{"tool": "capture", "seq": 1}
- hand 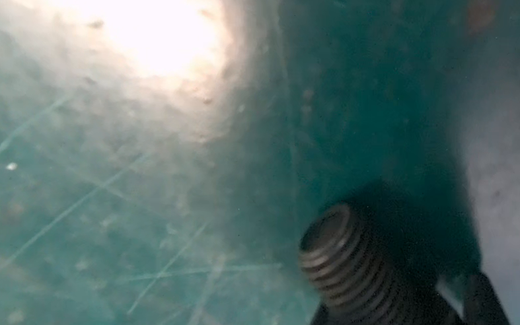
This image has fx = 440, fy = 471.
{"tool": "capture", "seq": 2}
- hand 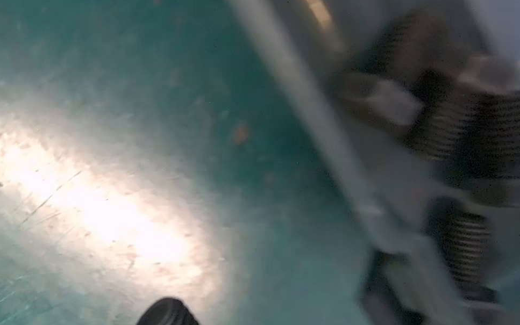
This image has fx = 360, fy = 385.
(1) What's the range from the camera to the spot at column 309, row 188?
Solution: Approximately 14.2 centimeters.
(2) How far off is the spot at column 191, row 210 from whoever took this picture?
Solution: Approximately 14.0 centimeters.
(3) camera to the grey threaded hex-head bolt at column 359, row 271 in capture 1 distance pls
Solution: Approximately 7.7 centimeters.
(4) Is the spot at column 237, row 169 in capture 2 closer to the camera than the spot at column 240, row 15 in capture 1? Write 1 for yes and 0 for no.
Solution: 0
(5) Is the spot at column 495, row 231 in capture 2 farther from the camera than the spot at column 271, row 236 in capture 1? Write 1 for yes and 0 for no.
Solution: 1
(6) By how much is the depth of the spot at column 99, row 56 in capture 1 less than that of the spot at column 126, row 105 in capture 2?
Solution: 5.6 centimeters.
